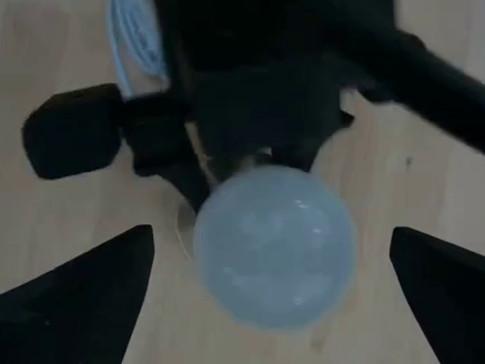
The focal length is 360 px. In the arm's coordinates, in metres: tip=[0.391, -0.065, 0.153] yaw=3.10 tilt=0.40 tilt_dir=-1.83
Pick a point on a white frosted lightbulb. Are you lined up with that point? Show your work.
White frosted lightbulb: at (274, 243)
Spot straight below the gripper: (264, 234)
Error right in the image ≈ 0.004 m
Error up in the image ≈ -0.003 m
Image right, in the arm's axes = (cos(yaw), sin(yaw)) = (cos(3.10), sin(3.10)) = (-0.999, 0.042)
Image up, in the arm's axes = (-sin(yaw), cos(yaw)) = (-0.042, -0.999)
Move = error right × image right + error up × image up = 0.004 × (-0.999, 0.042) + (-0.003) × (-0.042, -0.999) = (-0.004, 0.003) m
Target = tip + move = (0.391, -0.065) + (-0.004, 0.003) = (0.387, -0.062) m
Distance to move = √((-0.004)² + 0.003²) = 0.005 m
Lined up (within 0.02 m)? 0.005 < 0.02, so yes
